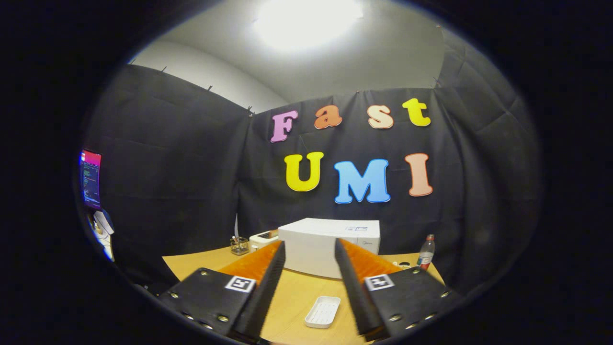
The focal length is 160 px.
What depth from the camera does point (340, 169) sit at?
1016mm

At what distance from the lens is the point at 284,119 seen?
1.30 m

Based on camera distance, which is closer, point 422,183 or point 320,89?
point 422,183

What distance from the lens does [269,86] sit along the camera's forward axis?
233.1 cm

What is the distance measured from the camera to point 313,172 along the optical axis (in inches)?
42.63

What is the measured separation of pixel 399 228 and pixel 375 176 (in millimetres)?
405

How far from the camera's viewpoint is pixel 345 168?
100.6 cm

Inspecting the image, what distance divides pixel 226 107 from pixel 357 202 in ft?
4.87

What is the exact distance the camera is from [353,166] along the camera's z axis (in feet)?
3.24

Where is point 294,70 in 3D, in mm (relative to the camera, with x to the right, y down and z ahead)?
(-281, -1993, 1943)

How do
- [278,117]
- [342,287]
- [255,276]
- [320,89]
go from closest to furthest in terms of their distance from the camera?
[255,276]
[342,287]
[278,117]
[320,89]

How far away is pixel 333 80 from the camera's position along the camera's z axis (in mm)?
2112

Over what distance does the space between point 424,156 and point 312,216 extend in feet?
2.86

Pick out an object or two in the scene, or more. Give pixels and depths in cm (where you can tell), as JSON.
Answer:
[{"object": "white microwave", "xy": [330, 245], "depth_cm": 50.3}, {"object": "wooden table", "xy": [297, 292], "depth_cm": 41.6}, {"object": "small wire pen holder", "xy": [240, 246]}, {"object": "red label", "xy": [425, 262], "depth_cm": 36.7}, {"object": "lit screen", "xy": [91, 178]}, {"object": "small white ridged tray", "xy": [322, 312]}]

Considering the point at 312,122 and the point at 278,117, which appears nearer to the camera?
the point at 312,122

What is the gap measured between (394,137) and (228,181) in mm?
1341

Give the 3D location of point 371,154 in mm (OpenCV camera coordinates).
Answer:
(385, -184, 963)

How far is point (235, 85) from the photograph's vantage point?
1.67 meters
